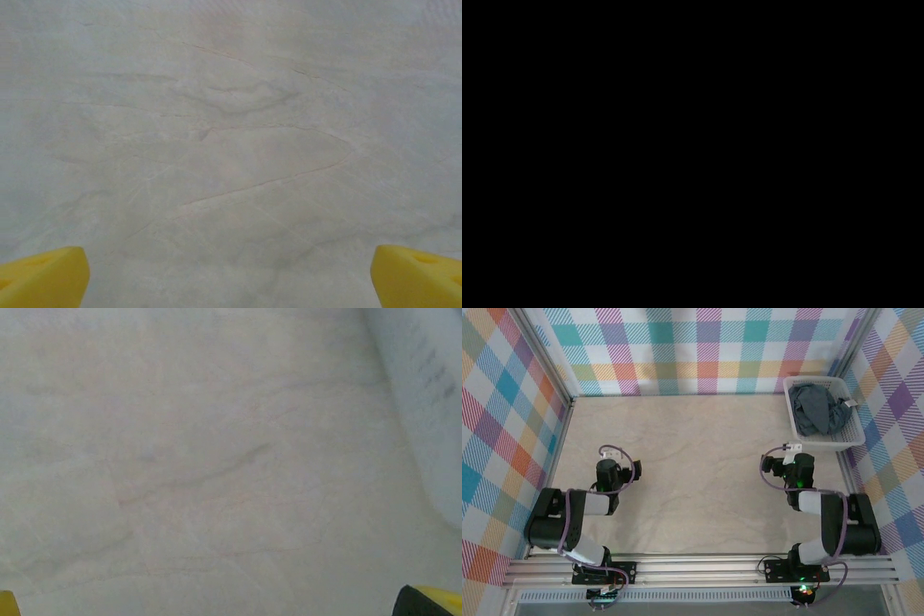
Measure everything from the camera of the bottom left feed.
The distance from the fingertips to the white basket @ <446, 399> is 11.8 centimetres.
